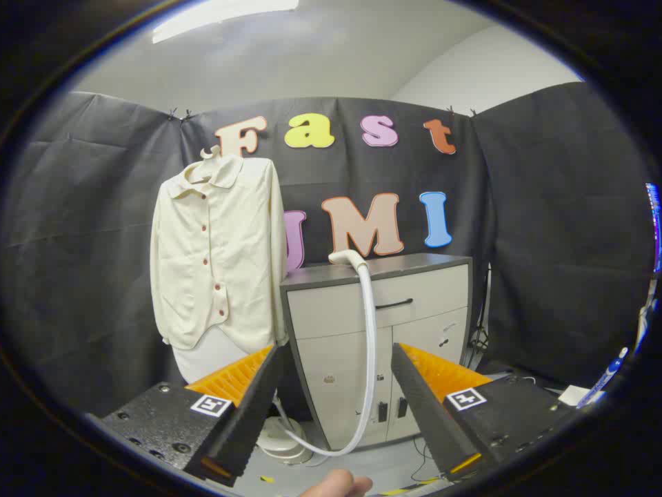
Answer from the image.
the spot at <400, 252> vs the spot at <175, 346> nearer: the spot at <175, 346>
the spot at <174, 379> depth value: 55.1 cm
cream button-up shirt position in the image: <216, 248>
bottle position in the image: can't see any bottle
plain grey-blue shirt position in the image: not in frame
